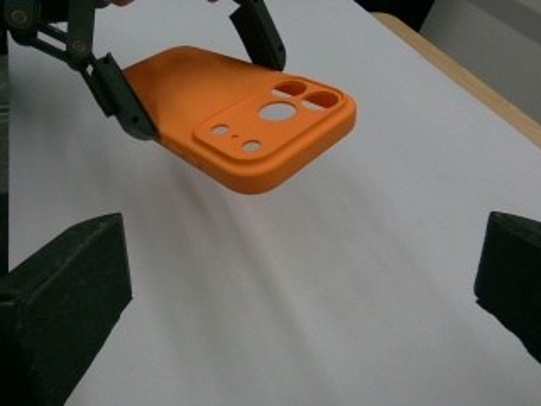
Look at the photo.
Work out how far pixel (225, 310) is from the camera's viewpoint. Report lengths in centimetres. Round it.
22 centimeters

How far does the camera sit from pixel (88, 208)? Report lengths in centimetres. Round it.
25 centimeters

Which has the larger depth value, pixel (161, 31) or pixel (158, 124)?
pixel (161, 31)

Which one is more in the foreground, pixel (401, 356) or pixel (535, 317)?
pixel (535, 317)

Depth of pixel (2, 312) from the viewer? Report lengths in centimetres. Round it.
5 centimeters

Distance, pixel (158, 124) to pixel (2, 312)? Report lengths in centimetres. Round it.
13 centimeters

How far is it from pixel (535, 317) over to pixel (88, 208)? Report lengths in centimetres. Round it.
25 centimeters

